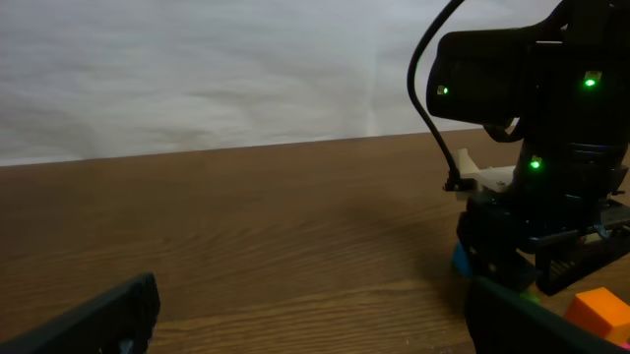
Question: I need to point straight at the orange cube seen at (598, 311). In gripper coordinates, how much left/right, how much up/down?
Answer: right: 20.7 centimeters, down: 11.7 centimeters

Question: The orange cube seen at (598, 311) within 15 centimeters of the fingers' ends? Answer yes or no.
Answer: no

